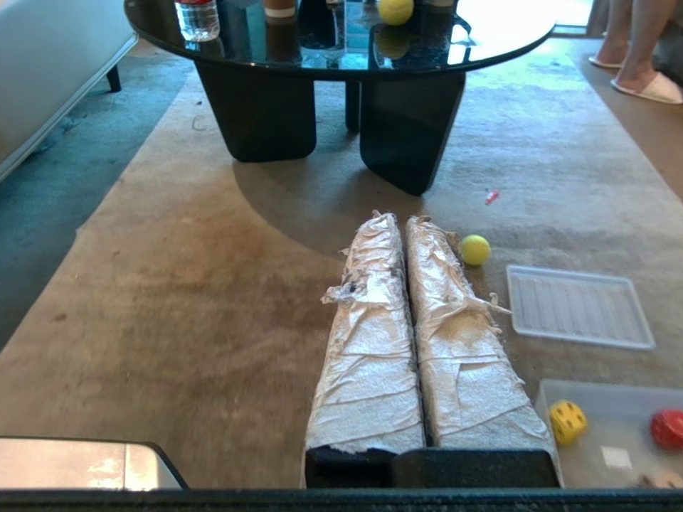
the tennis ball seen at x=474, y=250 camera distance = 1.004 meters
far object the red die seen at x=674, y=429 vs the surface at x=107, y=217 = The surface at x=107, y=217
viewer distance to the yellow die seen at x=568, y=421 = 0.713 meters
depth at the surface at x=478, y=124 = 1.495 meters
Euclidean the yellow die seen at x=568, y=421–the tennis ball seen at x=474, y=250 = 0.408 meters
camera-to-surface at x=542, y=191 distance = 1.226 meters
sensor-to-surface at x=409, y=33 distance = 0.866 meters
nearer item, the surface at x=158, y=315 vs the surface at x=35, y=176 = The surface at x=158, y=315
